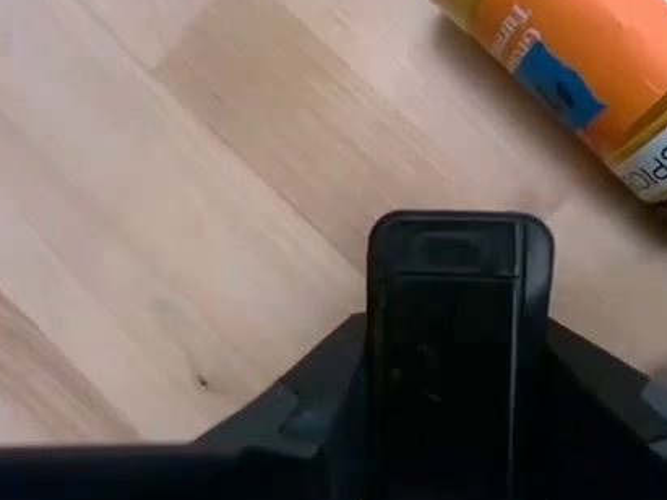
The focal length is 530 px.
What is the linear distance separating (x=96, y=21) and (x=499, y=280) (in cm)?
18.2

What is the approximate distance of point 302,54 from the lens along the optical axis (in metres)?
0.18

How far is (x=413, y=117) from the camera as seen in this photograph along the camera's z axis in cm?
17.2

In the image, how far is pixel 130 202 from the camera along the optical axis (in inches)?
7.83

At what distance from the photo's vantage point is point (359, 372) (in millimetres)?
78

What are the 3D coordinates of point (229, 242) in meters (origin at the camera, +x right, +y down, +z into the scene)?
(-0.036, -0.003, 0.190)

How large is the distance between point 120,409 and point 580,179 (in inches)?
7.20

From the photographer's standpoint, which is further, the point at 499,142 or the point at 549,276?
the point at 499,142

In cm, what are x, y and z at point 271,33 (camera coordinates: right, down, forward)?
(-2.1, -7.4, 18.2)

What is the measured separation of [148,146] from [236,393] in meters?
0.09

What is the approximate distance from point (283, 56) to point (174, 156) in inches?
2.07

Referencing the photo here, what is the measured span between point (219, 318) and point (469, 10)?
0.428ft

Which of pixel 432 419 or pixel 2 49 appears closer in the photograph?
pixel 432 419

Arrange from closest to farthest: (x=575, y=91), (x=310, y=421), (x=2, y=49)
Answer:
(x=310, y=421) → (x=575, y=91) → (x=2, y=49)

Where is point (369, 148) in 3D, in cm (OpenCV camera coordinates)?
(1.2, -3.4, 17.6)

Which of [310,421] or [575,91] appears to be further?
[575,91]

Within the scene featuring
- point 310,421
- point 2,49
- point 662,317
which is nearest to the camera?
point 310,421

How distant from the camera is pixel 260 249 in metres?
0.19

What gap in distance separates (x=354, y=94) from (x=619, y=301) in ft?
0.36

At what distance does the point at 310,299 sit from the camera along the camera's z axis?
184mm

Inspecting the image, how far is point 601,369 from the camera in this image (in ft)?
0.23

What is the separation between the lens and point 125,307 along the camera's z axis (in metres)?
0.20

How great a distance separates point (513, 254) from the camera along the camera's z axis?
0.08 metres
